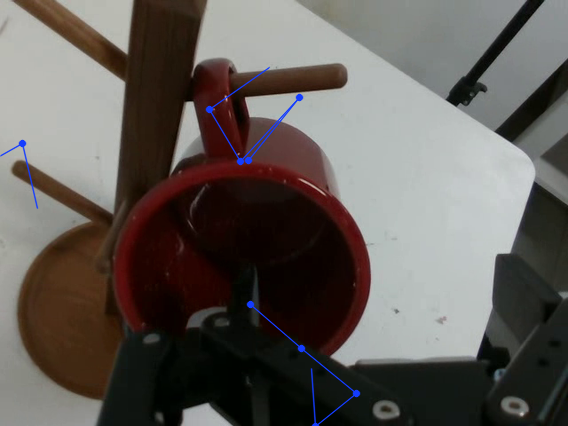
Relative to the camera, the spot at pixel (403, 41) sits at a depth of 1.09 meters.
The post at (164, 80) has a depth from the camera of 0.20 meters.
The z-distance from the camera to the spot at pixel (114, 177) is 0.48 meters.
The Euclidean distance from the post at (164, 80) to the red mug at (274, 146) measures 0.05 meters.
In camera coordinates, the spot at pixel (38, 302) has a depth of 0.39 meters.
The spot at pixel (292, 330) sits 0.25 meters from the camera.
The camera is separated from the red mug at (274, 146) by 0.22 meters.
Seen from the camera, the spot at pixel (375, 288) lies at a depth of 0.50 meters.
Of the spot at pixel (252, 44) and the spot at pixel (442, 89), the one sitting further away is the spot at pixel (442, 89).
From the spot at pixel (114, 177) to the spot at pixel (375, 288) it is 0.26 meters.
